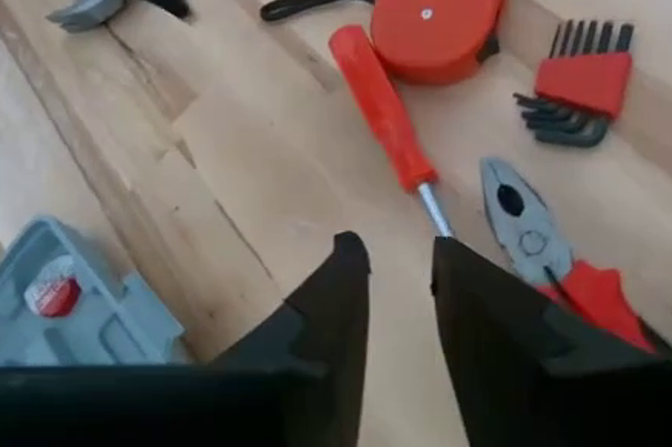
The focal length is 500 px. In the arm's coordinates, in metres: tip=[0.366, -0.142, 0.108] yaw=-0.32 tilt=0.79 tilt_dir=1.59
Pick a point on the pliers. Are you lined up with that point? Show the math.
Pliers: at (578, 284)
Where the gripper would land if it went straight down: (470, 314)
Offset right in the picture ≈ 0.042 m
Offset up in the picture ≈ 0.008 m
Picture right, in the arm's axes = (cos(yaw), sin(yaw)) = (cos(-0.32), sin(-0.32)) = (0.949, -0.315)
Picture up, in the arm's axes = (-sin(yaw), cos(yaw)) = (0.315, 0.949)
Move = offset right · picture right + offset up · picture up = 0.042 · (0.949, -0.315) + 0.008 · (0.315, 0.949) = (0.042, -0.006) m
Target = tip + move = (0.366, -0.142) + (0.042, -0.006) = (0.408, -0.148) m
Distance to move = √(0.042² + (-0.006)²) = 0.042 m
Lined up (within 0.02 m)? 0.042 ≥ 0.02, so no
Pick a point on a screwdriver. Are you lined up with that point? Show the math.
Screwdriver: at (377, 97)
Where the gripper would land if it went straight down: (470, 314)
Offset right in the picture ≈ -0.032 m
Offset up in the picture ≈ 0.097 m
Picture right, in the arm's axes = (cos(yaw), sin(yaw)) = (cos(-0.32), sin(-0.32)) = (0.949, -0.315)
Picture up, in the arm's axes = (-sin(yaw), cos(yaw)) = (0.315, 0.949)
Move = offset right · picture right + offset up · picture up = -0.032 · (0.949, -0.315) + 0.097 · (0.315, 0.949) = (0.000, 0.102) m
Target = tip + move = (0.366, -0.142) + (0.000, 0.102) = (0.366, -0.040) m
Distance to move = √(0.000² + 0.102²) = 0.102 m
Lined up (within 0.02 m)? 0.102 ≥ 0.02, so no
